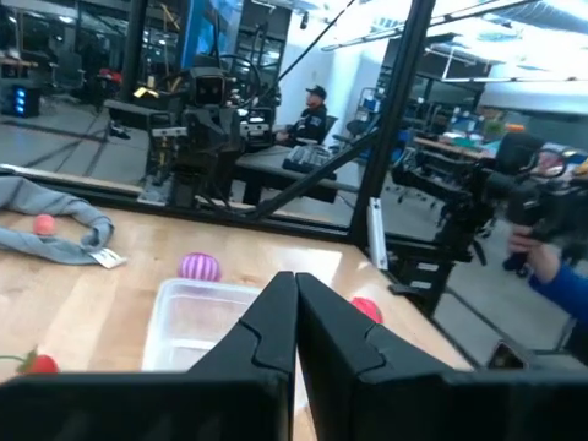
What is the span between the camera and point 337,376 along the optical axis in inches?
2.71

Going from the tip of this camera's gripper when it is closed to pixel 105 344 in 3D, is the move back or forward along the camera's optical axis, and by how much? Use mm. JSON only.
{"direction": "forward", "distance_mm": 245}

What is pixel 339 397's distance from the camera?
0.223 ft

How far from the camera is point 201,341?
0.398 meters

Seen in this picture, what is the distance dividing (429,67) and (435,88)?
24.4 cm

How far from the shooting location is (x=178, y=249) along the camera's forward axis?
602 millimetres

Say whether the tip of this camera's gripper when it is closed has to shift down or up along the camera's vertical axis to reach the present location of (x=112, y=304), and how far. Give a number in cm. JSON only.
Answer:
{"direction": "down", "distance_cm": 7.3}

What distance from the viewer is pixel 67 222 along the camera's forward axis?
23.44 inches

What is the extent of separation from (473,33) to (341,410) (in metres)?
5.201

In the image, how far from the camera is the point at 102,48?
4.463m

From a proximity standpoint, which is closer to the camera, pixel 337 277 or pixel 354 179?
pixel 337 277

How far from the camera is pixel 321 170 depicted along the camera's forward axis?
770 millimetres

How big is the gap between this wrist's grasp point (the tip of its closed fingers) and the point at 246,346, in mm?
46

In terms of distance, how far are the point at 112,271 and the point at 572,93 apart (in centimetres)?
488.5

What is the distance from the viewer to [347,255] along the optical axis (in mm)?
761

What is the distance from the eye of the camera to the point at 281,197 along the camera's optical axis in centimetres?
76.6

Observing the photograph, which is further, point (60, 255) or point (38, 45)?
point (38, 45)

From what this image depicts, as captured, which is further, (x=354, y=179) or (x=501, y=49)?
(x=501, y=49)

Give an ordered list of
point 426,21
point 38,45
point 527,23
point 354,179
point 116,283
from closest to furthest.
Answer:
point 116,283
point 426,21
point 354,179
point 527,23
point 38,45

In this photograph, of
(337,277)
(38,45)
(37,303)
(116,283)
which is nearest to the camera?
(37,303)

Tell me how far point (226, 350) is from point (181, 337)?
36.1 centimetres

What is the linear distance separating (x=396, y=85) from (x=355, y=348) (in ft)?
2.455

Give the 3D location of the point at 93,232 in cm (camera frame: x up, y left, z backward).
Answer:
(-1.6, 27.6, -52.5)

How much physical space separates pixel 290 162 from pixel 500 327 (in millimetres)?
2076

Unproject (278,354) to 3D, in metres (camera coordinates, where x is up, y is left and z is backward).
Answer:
(-0.021, 0.003, -0.062)

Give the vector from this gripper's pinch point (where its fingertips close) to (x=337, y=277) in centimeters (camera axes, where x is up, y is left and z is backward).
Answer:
(-7.2, -6.8, -53.9)

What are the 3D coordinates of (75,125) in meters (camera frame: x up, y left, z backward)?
(1.139, 2.618, -4.533)
